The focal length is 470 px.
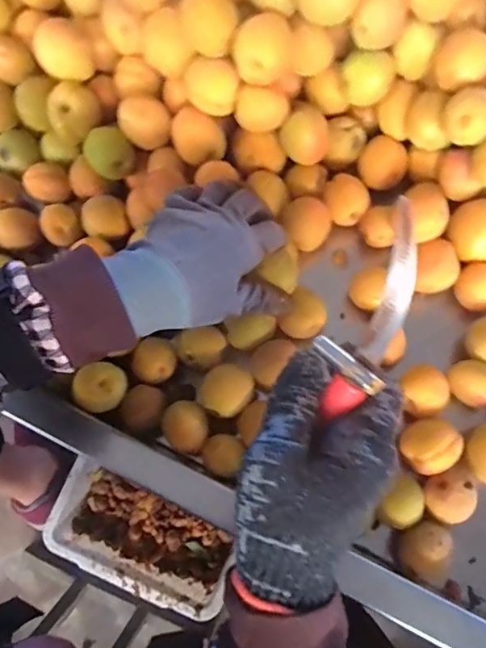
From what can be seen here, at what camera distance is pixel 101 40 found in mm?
434

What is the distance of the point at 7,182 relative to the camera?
1.495ft

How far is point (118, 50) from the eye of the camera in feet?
1.37

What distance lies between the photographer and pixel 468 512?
30.6cm

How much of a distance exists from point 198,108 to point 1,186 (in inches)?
7.68

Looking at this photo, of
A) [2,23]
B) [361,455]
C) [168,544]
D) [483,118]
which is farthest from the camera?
[168,544]

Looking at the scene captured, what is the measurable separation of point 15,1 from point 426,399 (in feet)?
1.55

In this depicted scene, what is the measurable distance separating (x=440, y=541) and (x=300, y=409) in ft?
0.56

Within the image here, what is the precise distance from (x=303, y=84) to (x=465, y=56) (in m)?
0.13

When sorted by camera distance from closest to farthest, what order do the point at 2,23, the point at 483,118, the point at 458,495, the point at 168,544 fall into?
the point at 458,495
the point at 483,118
the point at 2,23
the point at 168,544

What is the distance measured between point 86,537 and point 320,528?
0.64 metres

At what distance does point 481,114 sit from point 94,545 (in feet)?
2.40

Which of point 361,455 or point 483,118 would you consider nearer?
point 361,455

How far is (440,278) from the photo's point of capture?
1.231ft

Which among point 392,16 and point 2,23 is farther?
point 2,23

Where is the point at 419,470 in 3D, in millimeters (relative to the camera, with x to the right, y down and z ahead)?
(128, 107, 321)

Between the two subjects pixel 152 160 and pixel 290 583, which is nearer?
pixel 290 583

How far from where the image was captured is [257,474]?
0.667 feet

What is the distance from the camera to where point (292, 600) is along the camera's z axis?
0.658ft

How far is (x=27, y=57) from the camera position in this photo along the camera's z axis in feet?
1.40

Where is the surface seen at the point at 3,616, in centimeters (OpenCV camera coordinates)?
(-20.9, 25.9, 40.7)

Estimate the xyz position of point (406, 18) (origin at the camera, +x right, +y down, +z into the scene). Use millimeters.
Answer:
(121, -221, 358)

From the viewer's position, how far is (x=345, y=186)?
401 mm
